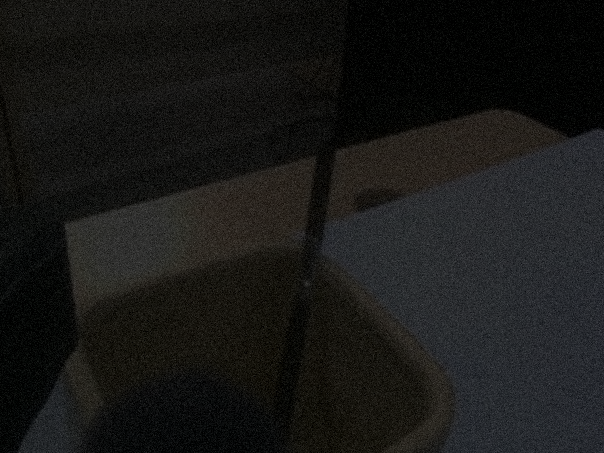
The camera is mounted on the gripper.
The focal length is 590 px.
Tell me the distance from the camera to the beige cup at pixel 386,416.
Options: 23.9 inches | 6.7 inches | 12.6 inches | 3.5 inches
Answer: 6.7 inches
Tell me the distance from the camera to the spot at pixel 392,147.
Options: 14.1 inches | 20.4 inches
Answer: 20.4 inches
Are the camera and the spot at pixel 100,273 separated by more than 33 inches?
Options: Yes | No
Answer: No
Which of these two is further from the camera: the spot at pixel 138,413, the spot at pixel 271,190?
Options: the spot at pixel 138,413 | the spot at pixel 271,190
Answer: the spot at pixel 271,190
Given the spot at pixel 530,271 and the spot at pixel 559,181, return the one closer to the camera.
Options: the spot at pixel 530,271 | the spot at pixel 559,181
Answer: the spot at pixel 530,271
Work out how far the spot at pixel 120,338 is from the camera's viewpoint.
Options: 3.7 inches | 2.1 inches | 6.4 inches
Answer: 6.4 inches
